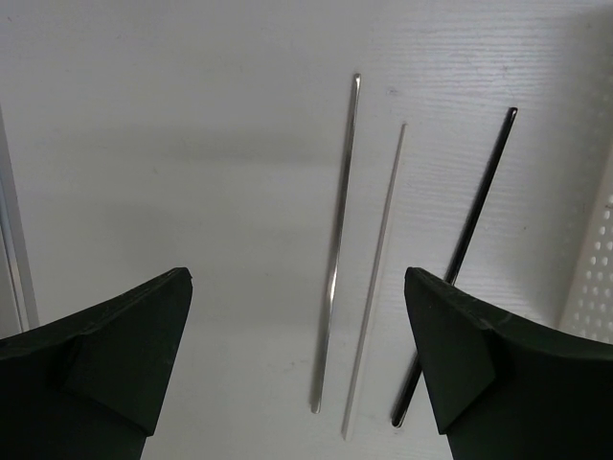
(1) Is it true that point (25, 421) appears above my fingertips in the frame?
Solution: No.
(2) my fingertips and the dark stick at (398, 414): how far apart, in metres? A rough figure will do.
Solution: 0.19 meters.
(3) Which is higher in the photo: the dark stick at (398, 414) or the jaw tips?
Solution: The jaw tips.
